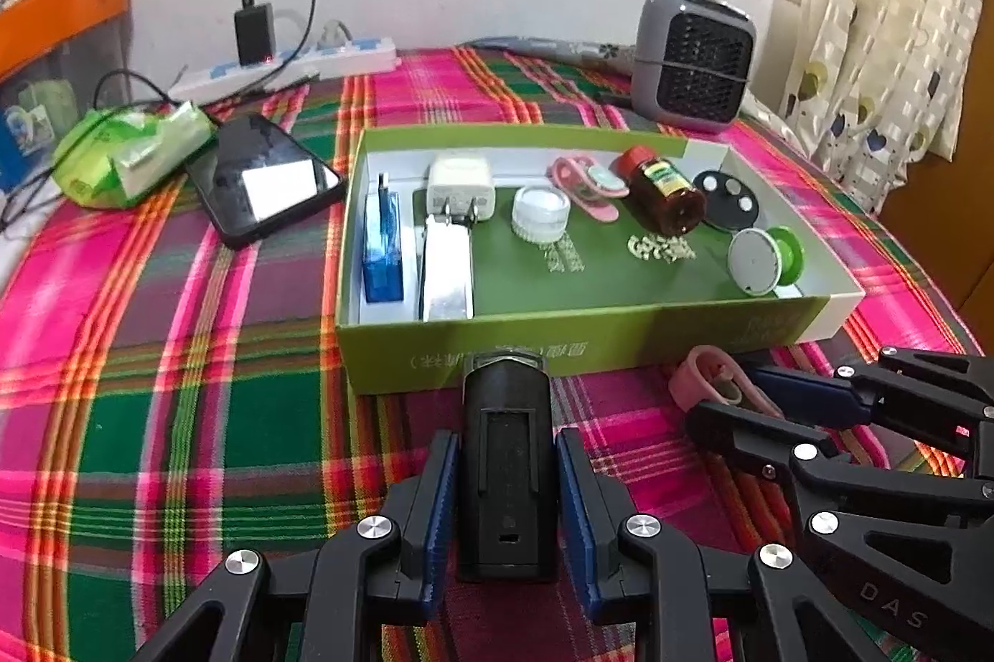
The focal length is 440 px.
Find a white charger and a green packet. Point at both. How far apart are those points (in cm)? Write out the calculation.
White charger: pixel (461, 184), depth ≈ 20.0 cm
Green packet: pixel (143, 155), depth ≈ 19.2 cm
Gap in the image plane ≈ 20.9 cm
Depth gap = 20.0 - 19.2 = 0.8 cm
Distance = sqrt(gap in the image plane^2 + depth gap^2) = sqrt(20.9^2 + 0.8^2) = 20.9 cm
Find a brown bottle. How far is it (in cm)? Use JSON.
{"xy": [661, 197], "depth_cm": 21.6}
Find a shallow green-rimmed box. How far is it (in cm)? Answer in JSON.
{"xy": [390, 353], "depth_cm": 13.2}
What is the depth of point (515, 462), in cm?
10.9
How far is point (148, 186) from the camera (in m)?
0.208
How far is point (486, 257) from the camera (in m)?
0.200
